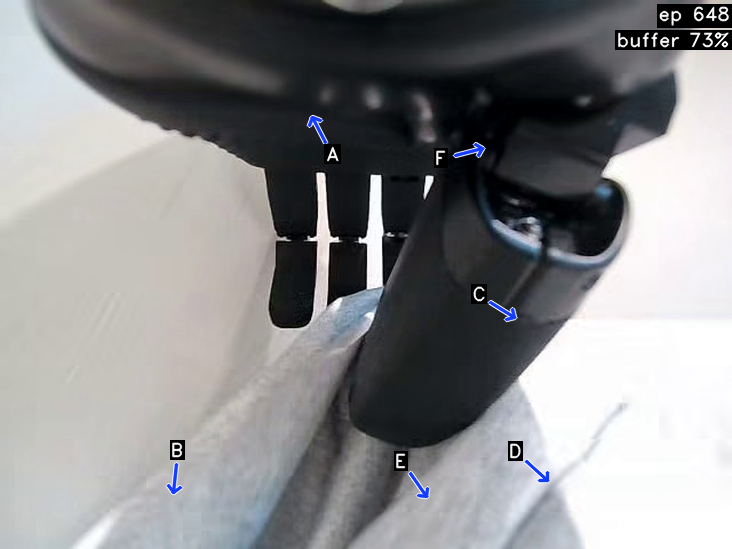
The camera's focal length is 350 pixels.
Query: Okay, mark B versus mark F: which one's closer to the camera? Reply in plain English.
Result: It looks like mark F is nearer.
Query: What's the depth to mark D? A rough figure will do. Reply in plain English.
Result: That's 74 millimeters.
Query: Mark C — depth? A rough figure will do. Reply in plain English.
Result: 53 millimeters or so.
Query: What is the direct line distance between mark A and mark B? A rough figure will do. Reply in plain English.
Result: They're about 83 millimeters apart.
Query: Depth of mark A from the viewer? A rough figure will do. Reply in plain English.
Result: I'd estimate 53 millimeters.
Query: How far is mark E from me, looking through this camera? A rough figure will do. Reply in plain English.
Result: The camera is 78 millimeters from mark E.
